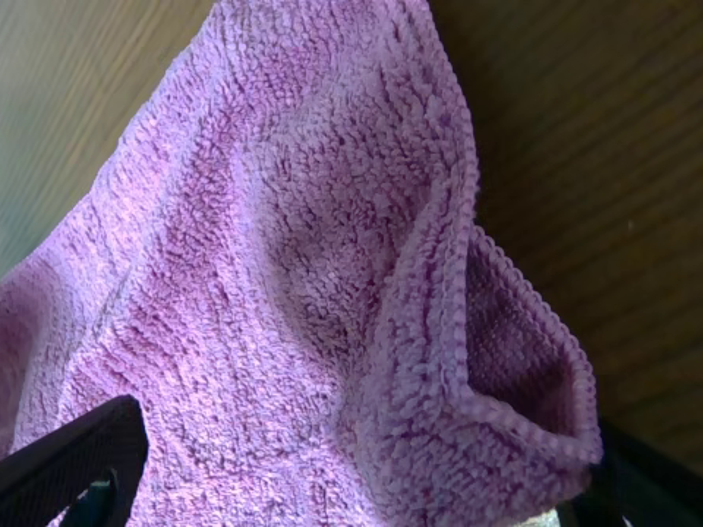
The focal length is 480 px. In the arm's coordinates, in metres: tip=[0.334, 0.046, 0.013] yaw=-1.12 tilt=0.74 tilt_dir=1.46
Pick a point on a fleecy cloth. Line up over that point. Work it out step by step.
Fleecy cloth: at (270, 286)
Where the gripper would land: (344, 433)
Error right in the image ≈ -0.039 m
Error up in the image ≈ 0.025 m
Image right, in the arm's axes = (cos(yaw), sin(yaw)) = (cos(-1.12), sin(-1.12)) = (0.436, -0.900)
Image up, in the arm's axes = (-sin(yaw), cos(yaw)) = (0.900, 0.436)
Move = error right × image right + error up × image up = -0.039 × (0.436, -0.900) + 0.025 × (0.900, 0.436) = (0.005, 0.046) m
New position = tip + move = (0.334, 0.046) + (0.005, 0.046) = (0.339, 0.092) m
Length of the move = √(0.005² + 0.046²) = 0.046 m
Lined up before moving (within 0.02 m)? 0.046 ≥ 0.02, so no
